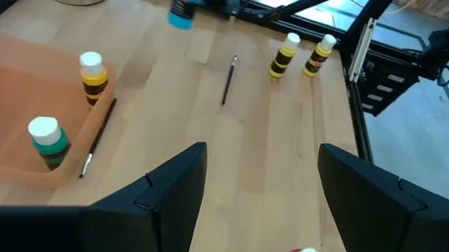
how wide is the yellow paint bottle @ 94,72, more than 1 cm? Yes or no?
yes

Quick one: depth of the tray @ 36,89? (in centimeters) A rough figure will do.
42 cm

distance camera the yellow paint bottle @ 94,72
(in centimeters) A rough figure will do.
37 cm

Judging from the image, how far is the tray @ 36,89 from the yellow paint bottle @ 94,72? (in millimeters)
136 mm

